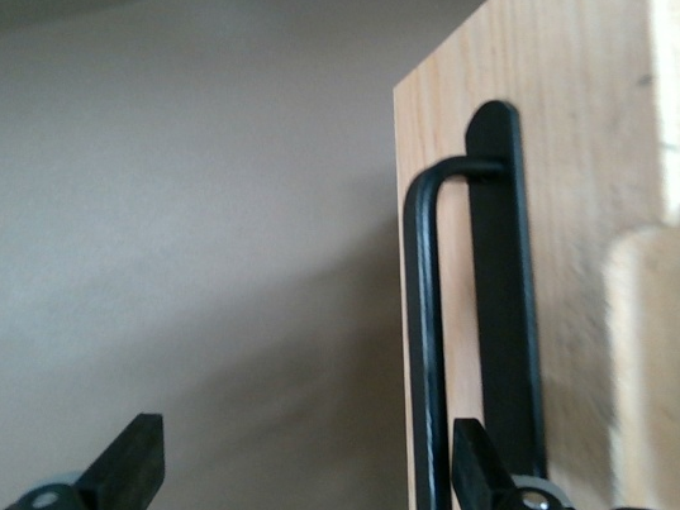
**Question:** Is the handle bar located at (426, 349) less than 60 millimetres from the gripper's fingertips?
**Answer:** yes

